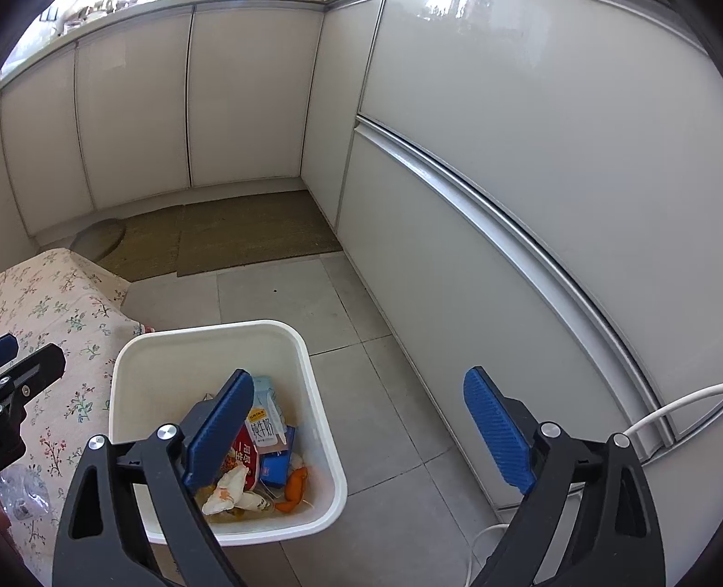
What's the camera's distance to pixel x=553, y=202?
A) 8.7 inches B) 45.2 inches C) 15.1 inches D) 26.1 inches
A
From where this photo was taken, how far away is pixel x=472, y=351?
A) 22.9 inches B) 8.9 inches C) 36.7 inches D) 14.2 inches
D
Note to self: check how much farther pixel x=332, y=232 is from the camera than pixel x=439, y=530.
A) 81.5 inches B) 41.3 inches C) 20.9 inches D) 10.6 inches
C
Say the depth of pixel x=201, y=386.
A) 3.4 inches B) 8.1 inches C) 12.4 inches D) 5.2 inches
C
distance camera pixel x=318, y=369
A) 13.1 inches B) 22.2 inches
B
